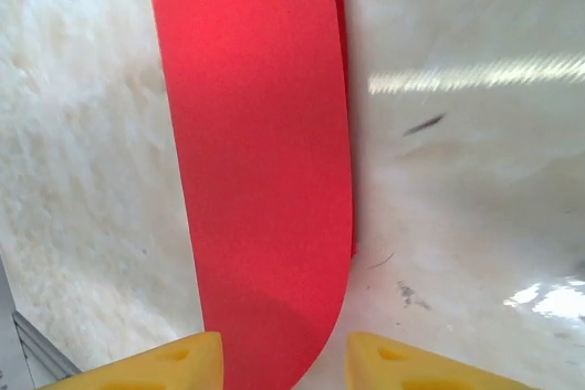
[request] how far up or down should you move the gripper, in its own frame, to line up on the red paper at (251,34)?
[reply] Approximately 0.055 m up.
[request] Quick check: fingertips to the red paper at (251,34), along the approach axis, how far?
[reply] About 0.093 m, forward only.
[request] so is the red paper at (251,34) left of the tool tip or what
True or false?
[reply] True.
